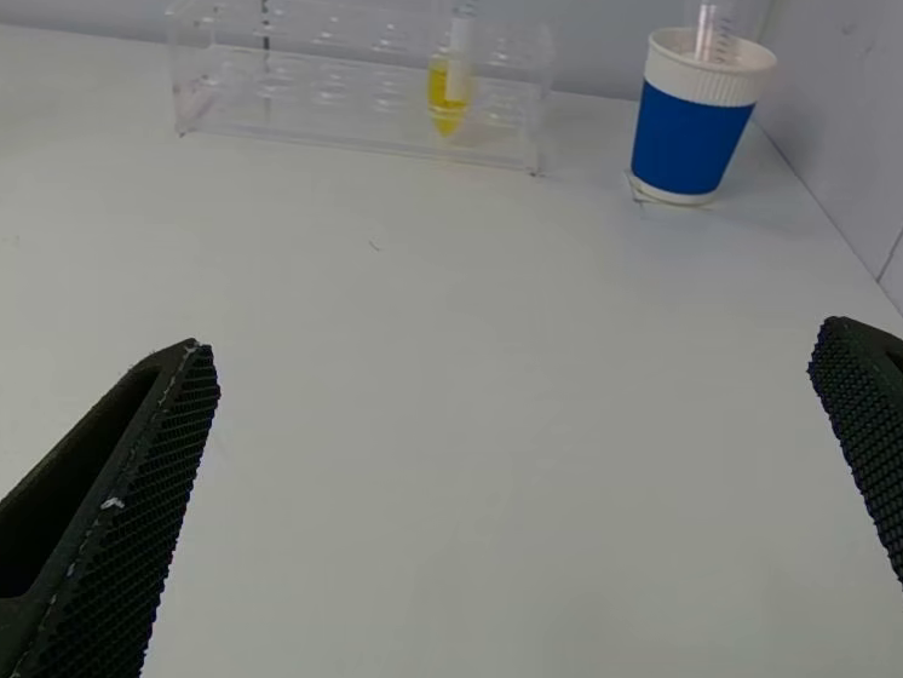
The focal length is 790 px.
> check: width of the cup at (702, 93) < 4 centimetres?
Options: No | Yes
No
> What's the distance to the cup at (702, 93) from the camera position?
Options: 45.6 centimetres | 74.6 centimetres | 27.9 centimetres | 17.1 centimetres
45.6 centimetres
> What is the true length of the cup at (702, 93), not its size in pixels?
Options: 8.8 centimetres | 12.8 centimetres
8.8 centimetres
